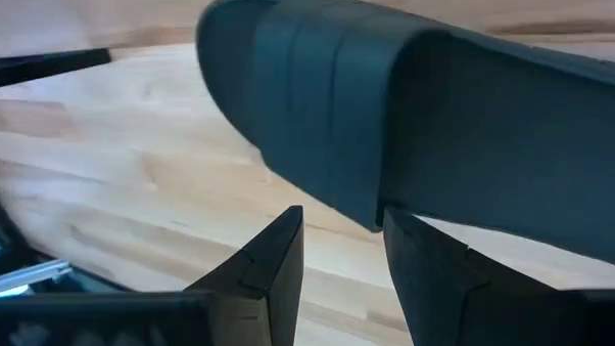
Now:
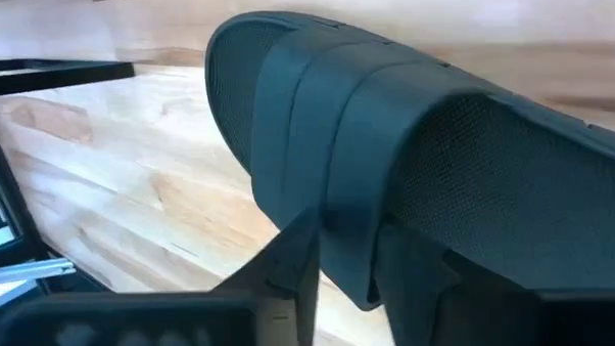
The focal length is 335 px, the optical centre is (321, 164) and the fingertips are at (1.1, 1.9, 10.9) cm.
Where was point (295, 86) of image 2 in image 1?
[290, 47]
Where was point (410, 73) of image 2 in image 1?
[380, 22]
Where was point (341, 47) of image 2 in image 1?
[322, 10]
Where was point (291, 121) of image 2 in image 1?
[291, 77]
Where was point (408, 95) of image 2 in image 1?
[383, 40]
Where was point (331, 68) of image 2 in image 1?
[318, 26]
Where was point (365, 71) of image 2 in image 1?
[345, 25]
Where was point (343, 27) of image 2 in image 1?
out of view
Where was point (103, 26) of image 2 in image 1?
[71, 14]
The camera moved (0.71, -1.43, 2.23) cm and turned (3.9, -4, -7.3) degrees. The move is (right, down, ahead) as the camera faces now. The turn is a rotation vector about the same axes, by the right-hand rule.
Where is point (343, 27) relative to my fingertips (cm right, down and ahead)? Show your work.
Match in image 1: out of view, so can't triangulate
Depth ≈ 14.2 cm
Right of the camera = (x - centre x) × depth / focal length = (343 - 321) × 14.2 / 335 = 0.9 cm
Down from the camera = (y - centre y) × depth / focal length = (27 - 164) × 14.2 / 335 = -5.8 cm
Offset = (right, down, depth) - fingertips = (0.9, -5.8, 14.2) - (1.1, 1.9, 10.9) = (-0.2, -7.7, 3.3) cm
Between the fingers? no
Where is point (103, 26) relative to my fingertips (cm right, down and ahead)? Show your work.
Match in image 1: (71, 14)
Lens distortion: small
With the camera's turn undone = (71, 14) rotated by (-3.9, 4, 7.3) degrees = (130, 20)
Parallax in x = 130 - 103 = 27 px
Pixels from centre = 130 - 321 = -191 px
Depth = (focal length × move right - pixels from centre × move ahead) / parallax = (335 × 0.71 - (-191) × 2.23) / 27 = (237.85 - (-425.93)) / 27 = 663.78 / 27 = 24.6 cm
Right of the camera ≈ -16.2 cm
Down from the camera ≈ -10.3 cm
Offset = (right, down, depth) - fingertips = (-16.2, -10.3, 24.6) - (1.1, 1.9, 10.9) = (-17.3, -12.2, 13.7) cm
Between the fingers? no
